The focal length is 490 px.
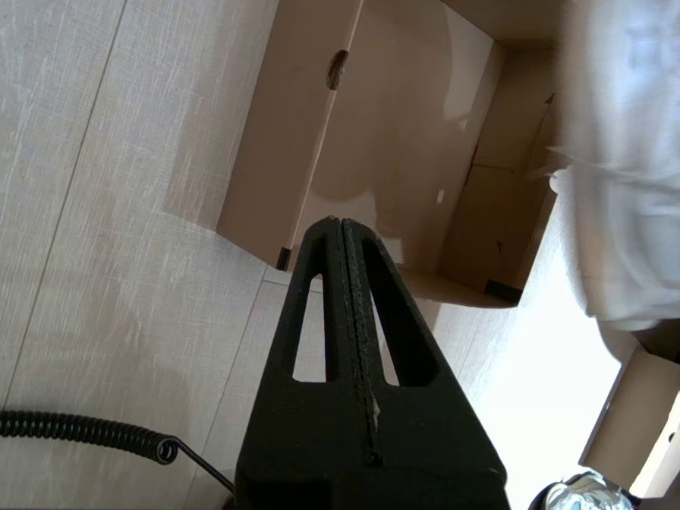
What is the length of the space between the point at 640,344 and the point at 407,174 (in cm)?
84.1

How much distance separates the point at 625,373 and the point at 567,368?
0.800 ft

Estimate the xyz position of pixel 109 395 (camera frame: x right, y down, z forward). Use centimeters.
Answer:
(-20.3, 12.4, 42.2)

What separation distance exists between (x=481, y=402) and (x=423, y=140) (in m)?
0.452

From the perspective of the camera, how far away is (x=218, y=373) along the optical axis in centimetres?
48.6

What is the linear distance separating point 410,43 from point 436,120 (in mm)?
90

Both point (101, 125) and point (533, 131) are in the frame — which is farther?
point (533, 131)

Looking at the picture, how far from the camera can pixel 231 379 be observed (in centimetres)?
49.8

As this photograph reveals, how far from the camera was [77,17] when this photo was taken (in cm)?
33.2

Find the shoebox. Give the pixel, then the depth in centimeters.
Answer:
[297,143], 36.8 centimeters

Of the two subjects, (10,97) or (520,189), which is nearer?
(10,97)

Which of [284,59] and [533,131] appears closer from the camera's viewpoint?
[284,59]

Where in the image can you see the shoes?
(661, 174)

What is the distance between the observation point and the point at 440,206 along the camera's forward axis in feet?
2.012

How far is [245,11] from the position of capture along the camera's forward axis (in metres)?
0.406

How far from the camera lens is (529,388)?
0.889 meters

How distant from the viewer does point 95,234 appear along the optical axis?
379mm

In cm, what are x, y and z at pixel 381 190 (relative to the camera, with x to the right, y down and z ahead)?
(4.4, -7.1, 54.8)

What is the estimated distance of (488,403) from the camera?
81.6cm
